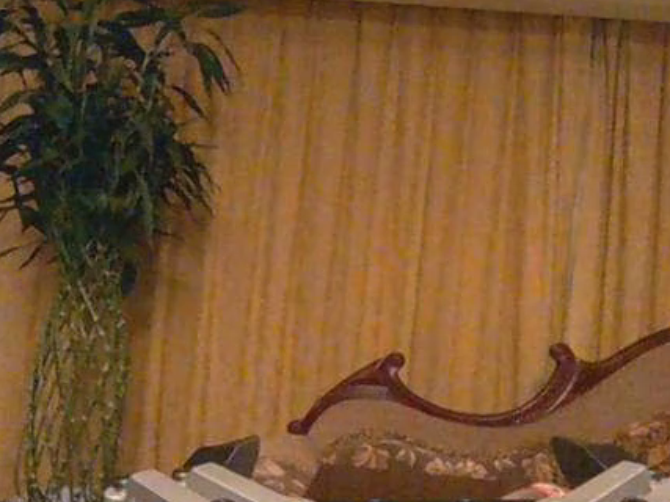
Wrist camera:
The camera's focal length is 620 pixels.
The spot at pixel x=112, y=385 and the spot at pixel x=581, y=0 differ in depth, and the closer of them is the spot at pixel x=112, y=385.
The spot at pixel x=43, y=49 and the spot at pixel x=325, y=294 differ in depth, and the closer of them is the spot at pixel x=43, y=49.
The spot at pixel x=342, y=138 and the spot at pixel x=444, y=427 differ in depth, and the closer of them is the spot at pixel x=444, y=427.
The spot at pixel x=667, y=236 has a depth from the camera of 8.3ft.
As the crow flies, the spot at pixel x=325, y=294 to the spot at pixel x=43, y=49 is 4.4ft.
